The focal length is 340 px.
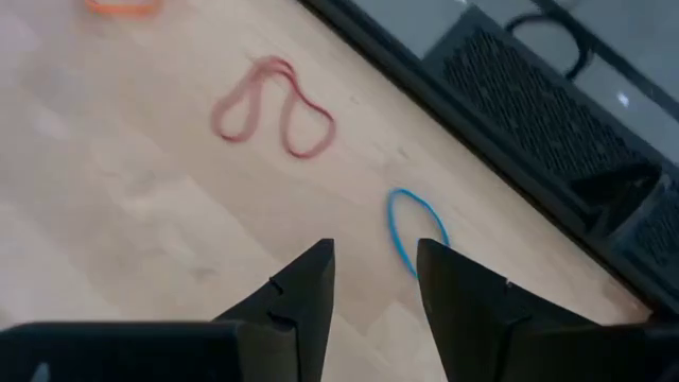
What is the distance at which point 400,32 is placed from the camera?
10.25 inches

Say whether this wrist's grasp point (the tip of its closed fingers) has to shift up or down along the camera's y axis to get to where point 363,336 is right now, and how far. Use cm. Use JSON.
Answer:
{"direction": "down", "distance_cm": 7.9}

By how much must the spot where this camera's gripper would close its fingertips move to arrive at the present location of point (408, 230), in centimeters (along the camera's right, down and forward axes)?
(3.8, 0.9, 13.7)

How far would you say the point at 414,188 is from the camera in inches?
9.93

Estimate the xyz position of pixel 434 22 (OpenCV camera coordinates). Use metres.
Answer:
(0.074, -0.135, 0.271)

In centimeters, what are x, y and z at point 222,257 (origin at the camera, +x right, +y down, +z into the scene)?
(-8.1, 4.4, 23.4)

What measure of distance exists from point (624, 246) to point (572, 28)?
18.5 centimetres

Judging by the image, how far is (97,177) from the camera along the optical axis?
23.7cm

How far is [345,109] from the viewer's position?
0.259 m

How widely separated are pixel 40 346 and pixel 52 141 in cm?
27.1

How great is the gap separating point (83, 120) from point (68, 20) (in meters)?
0.081

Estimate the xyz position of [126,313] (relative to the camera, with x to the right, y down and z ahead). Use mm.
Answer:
(-141, 79, 223)

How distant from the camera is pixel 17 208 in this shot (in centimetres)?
22.9

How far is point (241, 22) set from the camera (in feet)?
0.872

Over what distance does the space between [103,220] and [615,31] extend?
1.417ft

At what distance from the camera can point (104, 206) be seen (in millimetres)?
234

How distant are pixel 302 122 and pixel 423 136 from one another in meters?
0.092

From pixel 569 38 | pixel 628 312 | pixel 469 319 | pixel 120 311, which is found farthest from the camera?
pixel 569 38

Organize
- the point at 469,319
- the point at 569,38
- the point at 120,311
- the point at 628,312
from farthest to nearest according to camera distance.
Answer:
the point at 569,38 > the point at 628,312 > the point at 120,311 > the point at 469,319

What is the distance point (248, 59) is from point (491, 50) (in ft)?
0.625

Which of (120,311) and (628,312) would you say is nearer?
(120,311)

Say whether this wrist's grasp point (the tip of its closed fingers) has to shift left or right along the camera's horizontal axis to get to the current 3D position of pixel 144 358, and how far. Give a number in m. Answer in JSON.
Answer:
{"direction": "left", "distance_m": 0.031}

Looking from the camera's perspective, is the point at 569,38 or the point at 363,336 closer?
the point at 363,336

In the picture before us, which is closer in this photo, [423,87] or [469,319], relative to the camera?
[469,319]

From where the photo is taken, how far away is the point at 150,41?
0.257 meters

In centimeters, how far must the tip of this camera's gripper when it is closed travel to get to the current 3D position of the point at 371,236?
13.6

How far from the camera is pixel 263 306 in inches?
2.50
